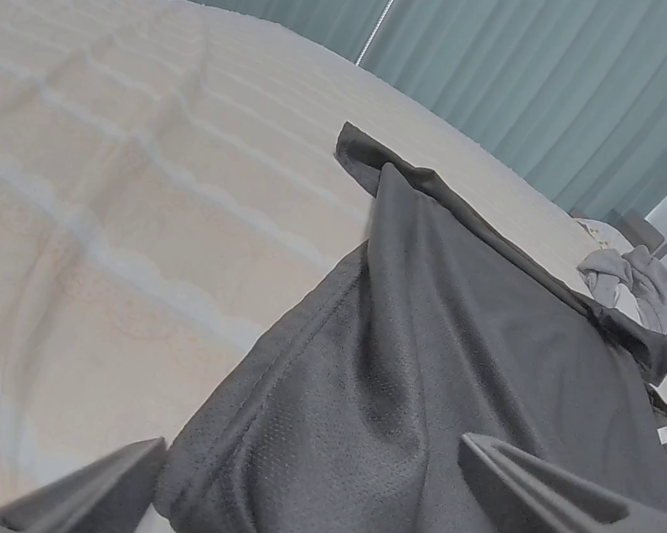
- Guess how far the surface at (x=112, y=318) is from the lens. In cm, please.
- 10.4 cm.
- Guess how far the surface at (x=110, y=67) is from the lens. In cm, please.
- 23.9 cm.
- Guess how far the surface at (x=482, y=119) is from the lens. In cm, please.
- 146.4 cm.
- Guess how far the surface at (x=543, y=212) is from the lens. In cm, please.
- 85.7 cm.
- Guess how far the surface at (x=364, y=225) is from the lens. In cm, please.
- 24.5 cm.
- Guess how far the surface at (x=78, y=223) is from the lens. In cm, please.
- 12.2 cm.
